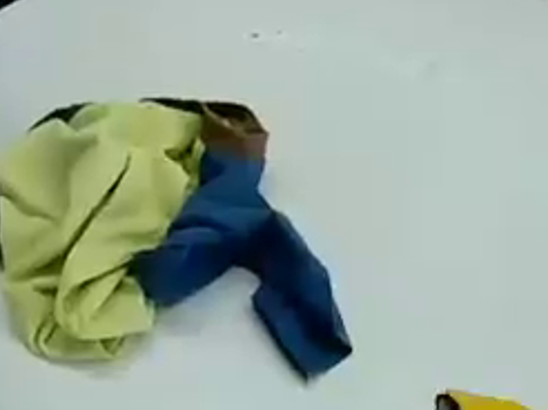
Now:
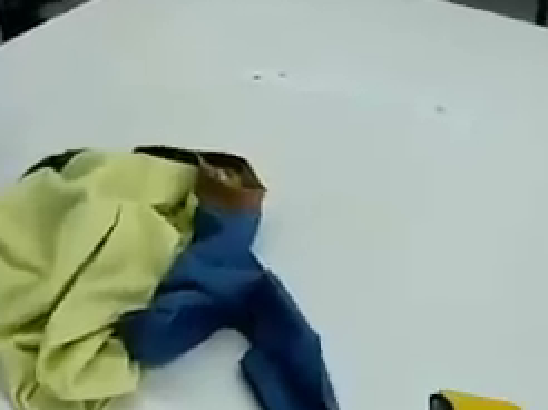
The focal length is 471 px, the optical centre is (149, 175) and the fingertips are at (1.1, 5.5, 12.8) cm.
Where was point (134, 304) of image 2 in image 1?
[147, 243]
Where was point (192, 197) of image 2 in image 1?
[199, 142]
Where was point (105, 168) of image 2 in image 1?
[113, 117]
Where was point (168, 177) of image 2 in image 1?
[175, 124]
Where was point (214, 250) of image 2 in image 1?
[223, 191]
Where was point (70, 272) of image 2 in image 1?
[83, 216]
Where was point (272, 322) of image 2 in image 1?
[282, 259]
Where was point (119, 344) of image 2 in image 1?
[134, 282]
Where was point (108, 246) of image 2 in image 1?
[119, 190]
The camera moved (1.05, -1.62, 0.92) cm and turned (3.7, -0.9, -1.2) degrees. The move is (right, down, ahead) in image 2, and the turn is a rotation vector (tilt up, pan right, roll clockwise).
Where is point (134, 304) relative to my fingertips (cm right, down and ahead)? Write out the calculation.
Same point in image 1: (147, 243)
Lens distortion: too large to triangulate
Depth ~ 27.2 cm
Right of the camera ~ -0.9 cm
Down from the camera ~ 7.6 cm
Offset = (right, down, depth) - fingertips = (-0.9, 7.6, 27.2) - (1.1, 5.5, 12.8) = (-2.0, 2.1, 14.4) cm
Between the fingers? no
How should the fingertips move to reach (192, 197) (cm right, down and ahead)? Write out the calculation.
Same point in image 1: (199, 142)
Lens distortion: small
With the camera's turn undone = (199, 142) rotated by (-3.7, 0.9, 1.2) degrees = (207, 174)
Disparity in y = 174 - 197 = -23 px
Pixels from centre = 174 - 175 = -1 px
Depth = (focal length * move down - pixels from centre * move ahead) / disparity = (471 * (-1.62) - (-1) * 0.92) / (-23) = (-763.02 - (-0.92)) / (-23) = -762.1 / (-23) = 33.1 cm
Right of the camera = (x - centre x) * depth / focal length = (192 - 149) * 33.1 / 471 = 3.0 cm
Down from the camera = (y - centre y) * depth / focal length = (197 - 175) * 33.1 / 471 = 1.5 cm
Offset = (right, down, depth) - fingertips = (3.0, 1.5, 33.1) - (1.1, 5.5, 12.8) = (1.9, -4.0, 20.3) cm
Between the fingers? no
